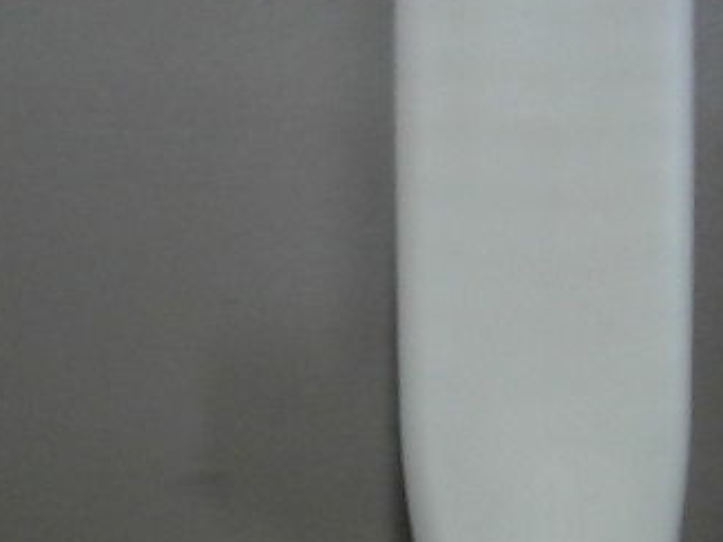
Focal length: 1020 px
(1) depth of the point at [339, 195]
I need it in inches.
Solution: ~9.6 inches
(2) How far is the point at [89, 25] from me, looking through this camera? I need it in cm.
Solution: ~26.1 centimeters
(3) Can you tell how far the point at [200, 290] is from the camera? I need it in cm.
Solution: ~25.1 centimeters
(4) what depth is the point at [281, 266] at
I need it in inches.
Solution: ~9.7 inches
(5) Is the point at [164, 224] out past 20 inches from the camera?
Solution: no
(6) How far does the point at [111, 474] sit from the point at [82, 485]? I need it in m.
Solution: ~0.008 meters
